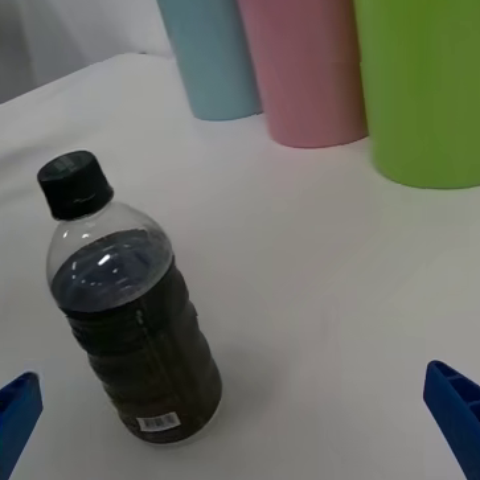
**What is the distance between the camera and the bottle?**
That's 258 millimetres.

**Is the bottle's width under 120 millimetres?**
Yep

